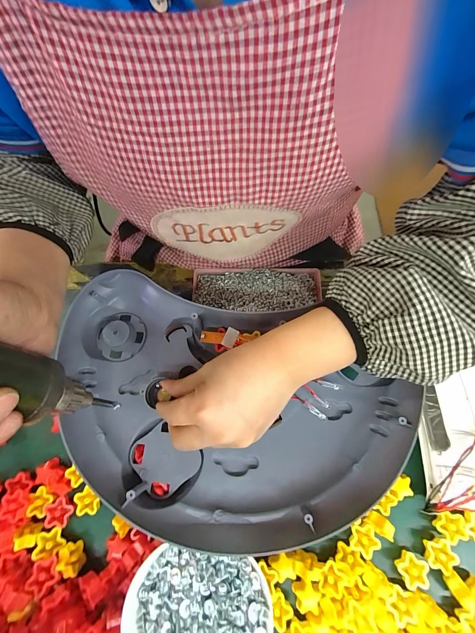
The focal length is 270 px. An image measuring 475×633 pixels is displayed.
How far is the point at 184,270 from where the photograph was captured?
1.193 feet

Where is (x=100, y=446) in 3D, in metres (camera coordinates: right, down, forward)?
(-0.124, 0.117, 0.240)

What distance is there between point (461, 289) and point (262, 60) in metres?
0.174

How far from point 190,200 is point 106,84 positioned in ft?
0.239

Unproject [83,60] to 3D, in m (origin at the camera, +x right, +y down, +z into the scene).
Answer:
(-0.079, -0.131, 0.137)

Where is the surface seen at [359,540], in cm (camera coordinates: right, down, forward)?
(11.5, 21.2, 25.2)

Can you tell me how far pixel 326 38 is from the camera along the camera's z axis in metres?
0.121

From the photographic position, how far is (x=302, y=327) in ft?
0.672

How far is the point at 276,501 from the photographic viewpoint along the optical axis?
228mm

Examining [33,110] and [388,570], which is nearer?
[33,110]

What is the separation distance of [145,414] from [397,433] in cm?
23.4

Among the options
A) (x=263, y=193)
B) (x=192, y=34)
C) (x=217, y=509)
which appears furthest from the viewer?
(x=217, y=509)

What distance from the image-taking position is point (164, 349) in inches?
11.12

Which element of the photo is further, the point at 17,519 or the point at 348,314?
the point at 17,519

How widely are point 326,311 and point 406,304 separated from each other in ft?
0.173

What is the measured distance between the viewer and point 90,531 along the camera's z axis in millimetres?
277

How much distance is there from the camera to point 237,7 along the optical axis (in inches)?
4.45

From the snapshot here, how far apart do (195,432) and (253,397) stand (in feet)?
0.162

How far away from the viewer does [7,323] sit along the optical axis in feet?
0.486

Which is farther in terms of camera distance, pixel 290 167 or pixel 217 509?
pixel 217 509

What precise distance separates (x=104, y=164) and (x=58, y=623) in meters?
0.358

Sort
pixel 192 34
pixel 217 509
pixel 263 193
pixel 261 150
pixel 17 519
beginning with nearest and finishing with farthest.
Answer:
pixel 192 34, pixel 261 150, pixel 263 193, pixel 217 509, pixel 17 519

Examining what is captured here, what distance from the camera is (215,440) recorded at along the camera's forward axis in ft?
0.601
